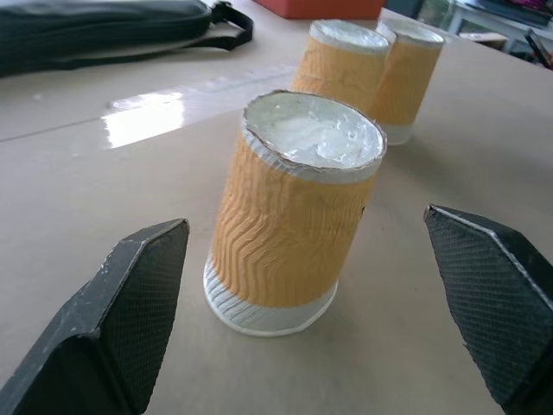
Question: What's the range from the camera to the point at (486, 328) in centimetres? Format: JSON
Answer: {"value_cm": 7.2}

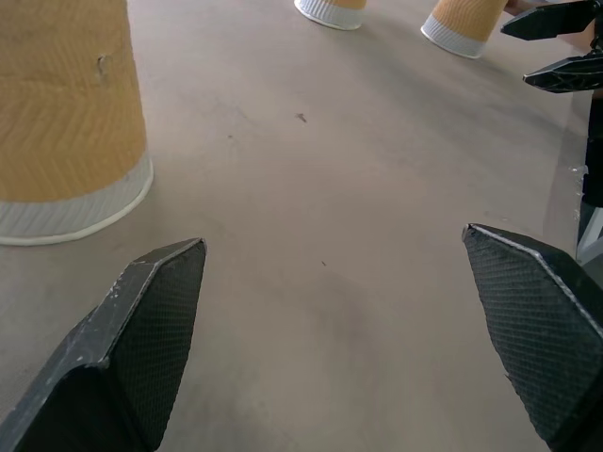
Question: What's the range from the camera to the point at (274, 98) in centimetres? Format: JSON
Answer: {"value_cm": 22.6}

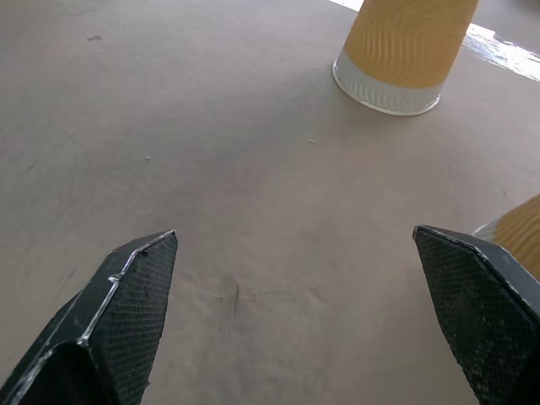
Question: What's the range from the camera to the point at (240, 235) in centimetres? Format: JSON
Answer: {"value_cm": 14.1}

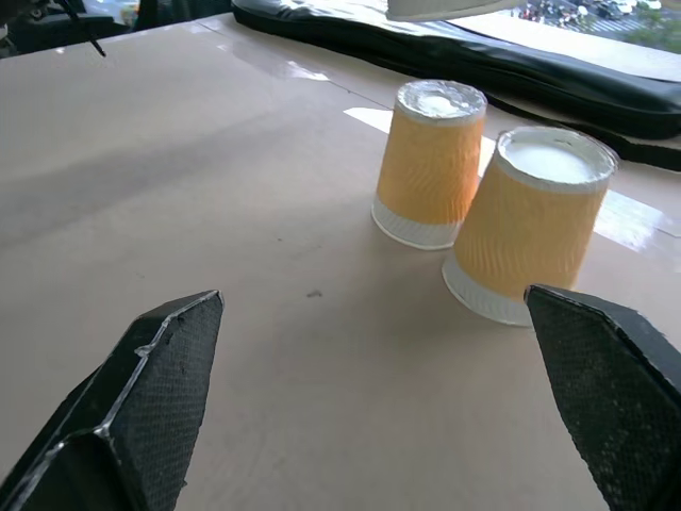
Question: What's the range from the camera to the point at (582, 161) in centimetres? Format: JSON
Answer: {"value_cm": 18.6}

